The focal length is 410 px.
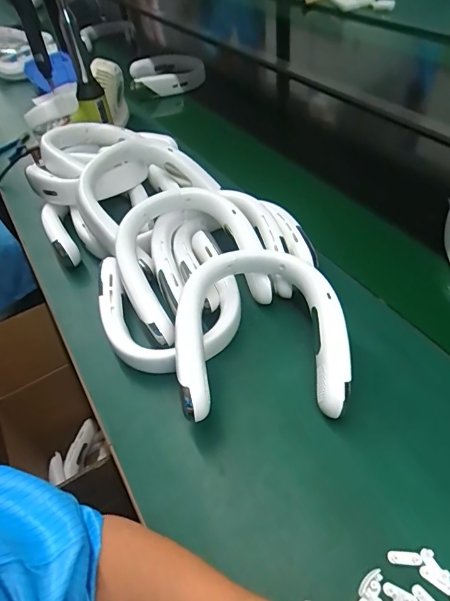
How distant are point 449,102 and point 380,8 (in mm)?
456

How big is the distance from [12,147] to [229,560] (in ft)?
3.104

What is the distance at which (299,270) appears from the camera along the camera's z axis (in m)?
0.521

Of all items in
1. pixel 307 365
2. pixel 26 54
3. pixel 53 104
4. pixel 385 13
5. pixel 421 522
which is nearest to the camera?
pixel 421 522

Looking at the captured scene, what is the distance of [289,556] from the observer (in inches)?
14.85

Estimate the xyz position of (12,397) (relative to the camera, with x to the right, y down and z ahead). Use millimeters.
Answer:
(-502, 228, 975)

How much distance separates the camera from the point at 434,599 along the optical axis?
1.122 feet

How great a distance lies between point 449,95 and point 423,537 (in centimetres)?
177.6

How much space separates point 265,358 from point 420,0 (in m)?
1.603

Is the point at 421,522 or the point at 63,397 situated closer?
the point at 421,522

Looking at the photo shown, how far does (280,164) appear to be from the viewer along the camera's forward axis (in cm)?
141.7

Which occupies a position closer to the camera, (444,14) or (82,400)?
(82,400)

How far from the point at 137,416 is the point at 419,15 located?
1.678 m

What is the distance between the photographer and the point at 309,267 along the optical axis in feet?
1.687

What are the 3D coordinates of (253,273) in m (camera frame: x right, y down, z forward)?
(0.038, -0.036, 0.547)

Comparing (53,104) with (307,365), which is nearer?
(307,365)

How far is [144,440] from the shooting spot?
1.519 feet

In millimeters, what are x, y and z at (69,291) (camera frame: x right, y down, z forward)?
(-249, -15, 661)

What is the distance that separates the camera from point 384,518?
0.390m

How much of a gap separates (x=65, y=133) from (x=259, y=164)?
0.828 meters

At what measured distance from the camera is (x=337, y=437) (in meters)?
0.444

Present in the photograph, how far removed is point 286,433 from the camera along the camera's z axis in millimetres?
450

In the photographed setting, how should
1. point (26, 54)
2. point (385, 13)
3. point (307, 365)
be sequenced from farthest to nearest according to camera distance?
point (385, 13), point (26, 54), point (307, 365)
